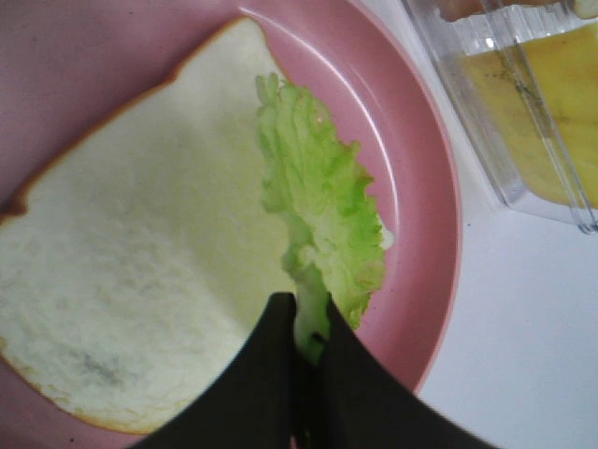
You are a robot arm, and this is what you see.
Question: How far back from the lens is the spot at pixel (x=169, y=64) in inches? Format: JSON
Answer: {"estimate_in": 6.5}

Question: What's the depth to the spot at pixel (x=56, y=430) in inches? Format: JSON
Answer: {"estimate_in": 6.2}

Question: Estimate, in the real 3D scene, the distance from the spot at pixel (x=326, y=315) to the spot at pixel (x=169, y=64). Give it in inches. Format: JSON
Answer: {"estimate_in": 4.4}

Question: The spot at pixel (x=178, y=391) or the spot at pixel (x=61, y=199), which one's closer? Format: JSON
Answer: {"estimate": "spot at pixel (x=61, y=199)"}

